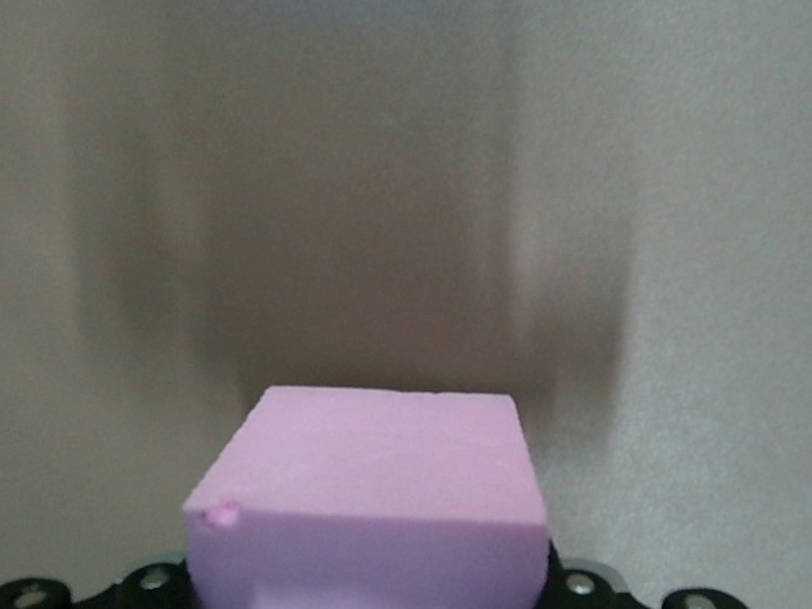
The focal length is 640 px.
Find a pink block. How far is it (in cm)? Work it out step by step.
Pixel: (366, 524)
Edge pixels: (188, 537), (548, 537)
Apparent size = 548 - 188 = 360 px
Actual size: about 6.3 cm
Depth = focal length * actual size / apparent size = 640 * 6.3 / 360 = 11.2 cm
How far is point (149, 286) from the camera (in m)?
0.172
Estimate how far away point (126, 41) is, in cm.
16.0
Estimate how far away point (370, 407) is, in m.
0.153
